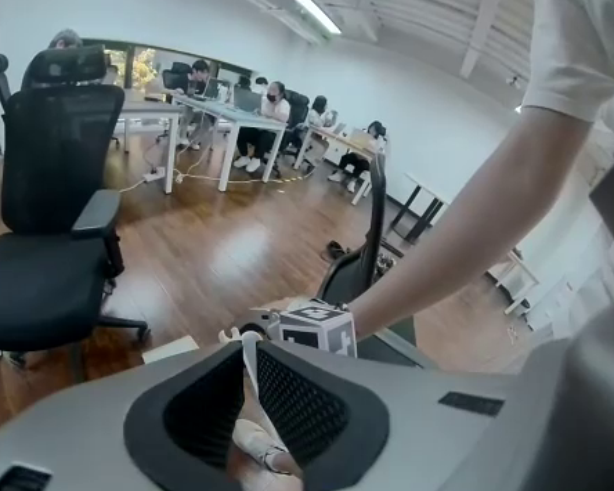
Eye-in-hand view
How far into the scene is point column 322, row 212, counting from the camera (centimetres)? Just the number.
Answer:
251.3
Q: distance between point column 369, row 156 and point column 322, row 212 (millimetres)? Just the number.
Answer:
1160
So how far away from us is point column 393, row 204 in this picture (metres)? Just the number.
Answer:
4.054
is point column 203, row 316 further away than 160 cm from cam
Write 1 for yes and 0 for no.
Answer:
0
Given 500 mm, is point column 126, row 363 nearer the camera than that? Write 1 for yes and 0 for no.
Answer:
0
